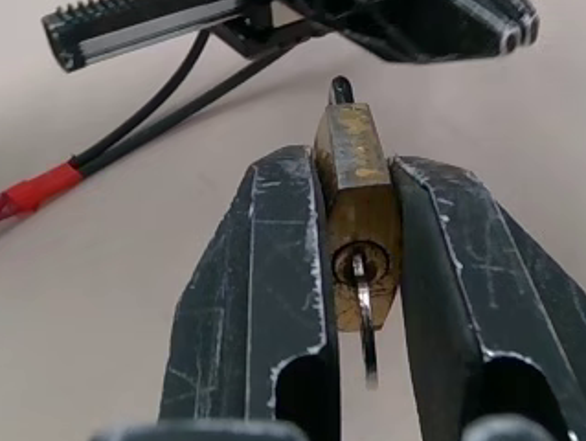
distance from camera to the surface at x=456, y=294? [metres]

0.068

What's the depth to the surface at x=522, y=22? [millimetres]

123

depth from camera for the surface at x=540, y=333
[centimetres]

6.5

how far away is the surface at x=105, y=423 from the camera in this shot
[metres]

0.257

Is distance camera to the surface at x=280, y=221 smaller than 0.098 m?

Yes.

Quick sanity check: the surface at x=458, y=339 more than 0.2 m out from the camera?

No.

